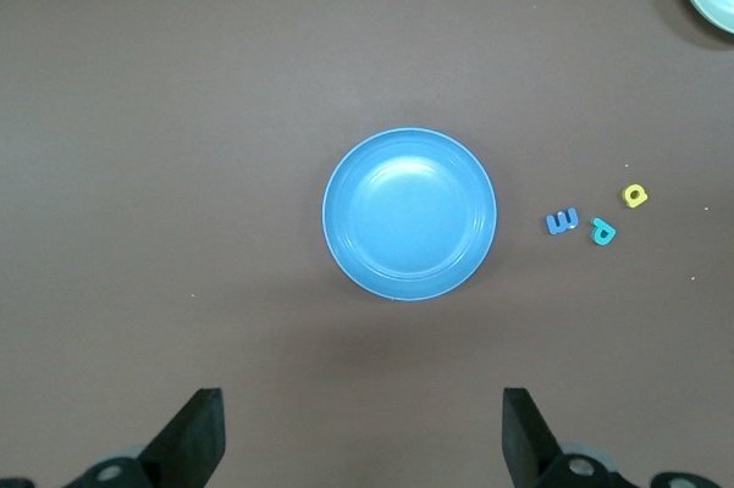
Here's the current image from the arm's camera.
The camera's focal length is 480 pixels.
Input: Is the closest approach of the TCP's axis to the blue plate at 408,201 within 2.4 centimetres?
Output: no
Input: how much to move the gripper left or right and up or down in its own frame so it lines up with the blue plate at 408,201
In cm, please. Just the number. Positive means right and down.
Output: 2.6, -4.9
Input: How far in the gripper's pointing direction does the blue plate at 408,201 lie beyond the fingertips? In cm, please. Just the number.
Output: 39.6
